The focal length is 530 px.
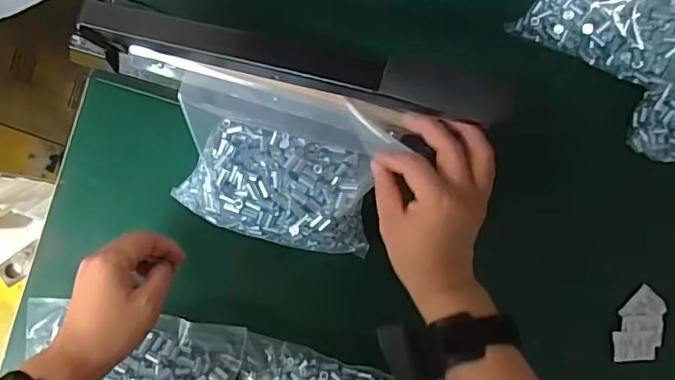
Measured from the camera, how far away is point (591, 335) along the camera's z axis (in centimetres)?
62.0

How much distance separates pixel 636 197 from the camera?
0.63 m

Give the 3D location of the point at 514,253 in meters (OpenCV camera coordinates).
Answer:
(0.198, 0.069, 0.641)

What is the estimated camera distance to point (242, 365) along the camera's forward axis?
575 millimetres

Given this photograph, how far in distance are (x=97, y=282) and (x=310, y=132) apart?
243 mm

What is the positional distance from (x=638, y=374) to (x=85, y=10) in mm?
685

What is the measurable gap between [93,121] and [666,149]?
64.0 cm

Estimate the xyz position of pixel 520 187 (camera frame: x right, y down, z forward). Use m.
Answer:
(0.207, -0.005, 0.645)

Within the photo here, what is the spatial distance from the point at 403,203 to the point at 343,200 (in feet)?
0.25

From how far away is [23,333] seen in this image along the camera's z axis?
54.3 cm

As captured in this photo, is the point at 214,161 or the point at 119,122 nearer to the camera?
the point at 214,161

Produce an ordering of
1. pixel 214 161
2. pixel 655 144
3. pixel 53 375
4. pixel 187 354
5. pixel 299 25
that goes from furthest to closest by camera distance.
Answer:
pixel 299 25
pixel 655 144
pixel 187 354
pixel 214 161
pixel 53 375

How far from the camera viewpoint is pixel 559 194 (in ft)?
1.98

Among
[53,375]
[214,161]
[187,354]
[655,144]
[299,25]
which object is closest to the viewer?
[53,375]

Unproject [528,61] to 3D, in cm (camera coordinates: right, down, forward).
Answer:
(22.1, -15.3, 64.3)

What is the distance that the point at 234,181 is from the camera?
0.51 m

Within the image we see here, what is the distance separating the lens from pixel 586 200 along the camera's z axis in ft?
1.94

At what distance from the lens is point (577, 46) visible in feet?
2.00

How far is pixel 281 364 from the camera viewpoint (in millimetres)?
581

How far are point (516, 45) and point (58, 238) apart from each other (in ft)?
1.89

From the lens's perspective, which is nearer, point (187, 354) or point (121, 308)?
point (121, 308)

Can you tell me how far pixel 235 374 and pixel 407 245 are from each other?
0.25 meters

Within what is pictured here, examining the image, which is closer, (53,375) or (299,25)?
(53,375)
